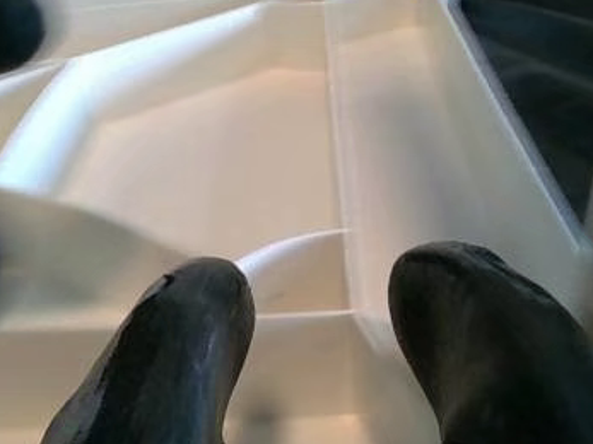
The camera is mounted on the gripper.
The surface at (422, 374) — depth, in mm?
about 96mm

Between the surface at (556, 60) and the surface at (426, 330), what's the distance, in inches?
about 8.6in

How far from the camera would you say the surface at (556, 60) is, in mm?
about 278mm

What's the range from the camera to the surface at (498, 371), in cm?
about 7.1cm

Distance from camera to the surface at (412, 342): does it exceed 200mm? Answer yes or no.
no

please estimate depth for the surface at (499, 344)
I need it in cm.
about 7.4cm

